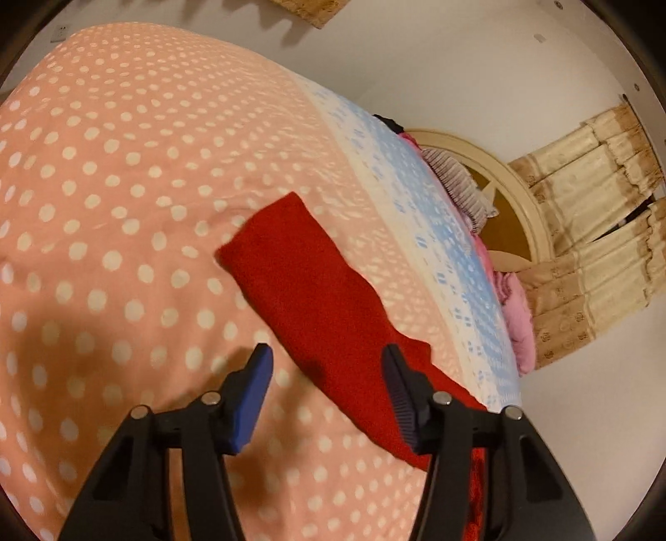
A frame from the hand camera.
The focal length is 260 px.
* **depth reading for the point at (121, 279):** 78 millimeters
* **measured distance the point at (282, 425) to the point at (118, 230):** 114 millimeters
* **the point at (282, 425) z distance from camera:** 103 millimeters
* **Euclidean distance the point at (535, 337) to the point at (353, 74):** 2290 millimeters
